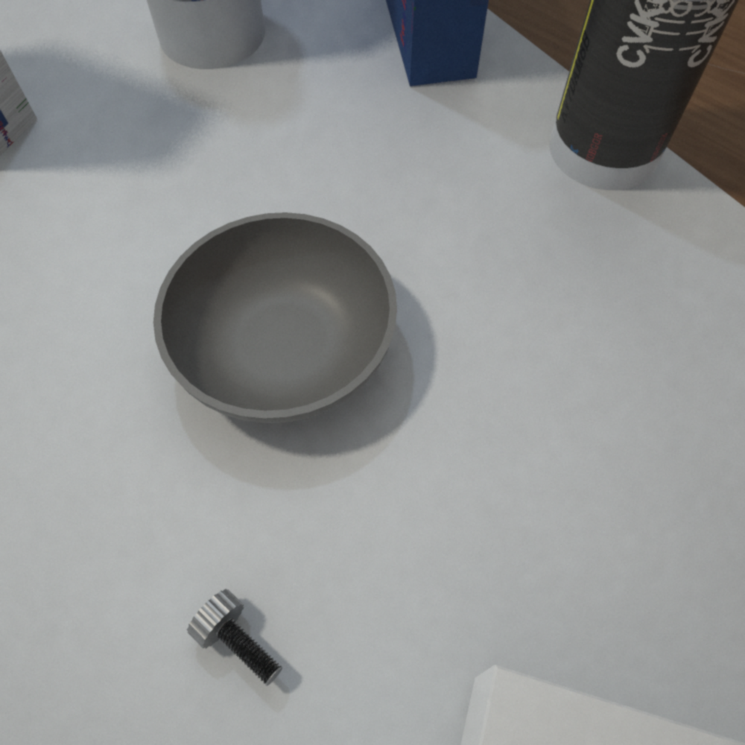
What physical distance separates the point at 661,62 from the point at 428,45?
0.124 metres

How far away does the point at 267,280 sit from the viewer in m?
0.315

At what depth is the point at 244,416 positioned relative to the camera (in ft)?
0.850

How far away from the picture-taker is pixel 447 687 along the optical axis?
24.4cm

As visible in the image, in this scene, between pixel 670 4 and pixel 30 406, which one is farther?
pixel 30 406

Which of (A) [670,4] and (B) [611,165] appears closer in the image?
(A) [670,4]

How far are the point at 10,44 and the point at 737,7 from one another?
41.9 cm

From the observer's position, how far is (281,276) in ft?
1.034

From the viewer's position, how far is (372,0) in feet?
1.362

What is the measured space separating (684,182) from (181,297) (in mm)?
248

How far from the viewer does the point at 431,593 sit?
25.8cm

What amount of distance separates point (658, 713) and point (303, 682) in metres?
0.121

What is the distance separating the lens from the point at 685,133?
36.8cm

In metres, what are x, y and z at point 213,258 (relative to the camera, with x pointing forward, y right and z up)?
(0.303, -0.068, 0.049)

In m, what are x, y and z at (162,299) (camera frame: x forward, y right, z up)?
(0.282, -0.083, 0.029)

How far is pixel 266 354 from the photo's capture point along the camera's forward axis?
0.985 ft

